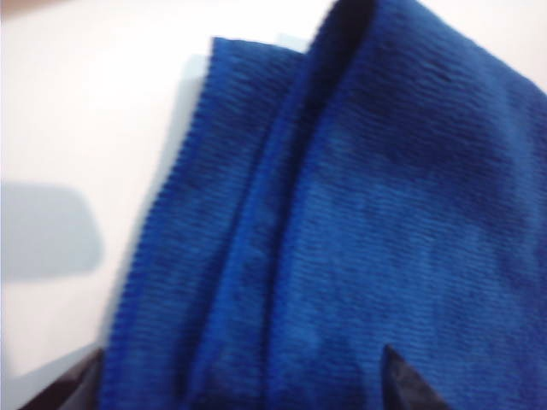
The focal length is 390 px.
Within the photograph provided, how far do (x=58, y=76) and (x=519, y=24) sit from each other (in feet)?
0.654

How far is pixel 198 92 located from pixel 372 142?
0.187ft

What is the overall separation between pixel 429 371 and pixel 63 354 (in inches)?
4.26

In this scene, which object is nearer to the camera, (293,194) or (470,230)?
(293,194)

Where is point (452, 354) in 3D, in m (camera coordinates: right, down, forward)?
(0.058, 0.050, 0.131)

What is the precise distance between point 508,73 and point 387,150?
57 millimetres

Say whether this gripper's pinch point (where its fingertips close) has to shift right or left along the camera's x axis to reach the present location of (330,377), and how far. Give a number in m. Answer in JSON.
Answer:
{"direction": "right", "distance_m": 0.023}

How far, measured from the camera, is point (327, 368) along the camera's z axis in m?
0.110

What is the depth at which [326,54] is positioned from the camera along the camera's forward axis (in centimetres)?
11.4

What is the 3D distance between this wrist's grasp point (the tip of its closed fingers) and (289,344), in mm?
16

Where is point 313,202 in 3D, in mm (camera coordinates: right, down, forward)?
(10, -1, 118)

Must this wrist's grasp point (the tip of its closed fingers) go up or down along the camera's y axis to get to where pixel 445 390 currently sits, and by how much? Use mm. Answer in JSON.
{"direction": "down", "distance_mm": 22}

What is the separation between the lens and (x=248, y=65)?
11.3 cm

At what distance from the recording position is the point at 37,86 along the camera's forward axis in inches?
4.19

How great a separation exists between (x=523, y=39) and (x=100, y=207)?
0.657ft

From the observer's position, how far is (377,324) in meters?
0.121

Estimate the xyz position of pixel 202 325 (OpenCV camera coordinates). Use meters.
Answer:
(-0.021, 0.032, 0.105)

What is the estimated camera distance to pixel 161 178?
11.6cm

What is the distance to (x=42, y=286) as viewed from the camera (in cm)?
10.1

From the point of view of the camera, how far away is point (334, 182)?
121mm

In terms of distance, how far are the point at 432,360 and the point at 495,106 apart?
87mm

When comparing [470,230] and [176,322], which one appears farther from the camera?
[470,230]

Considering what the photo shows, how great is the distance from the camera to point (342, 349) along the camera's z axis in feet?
0.373

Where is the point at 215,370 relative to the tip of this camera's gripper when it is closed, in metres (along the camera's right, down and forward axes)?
(-0.007, 0.004, 0.005)

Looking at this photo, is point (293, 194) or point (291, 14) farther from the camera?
point (291, 14)
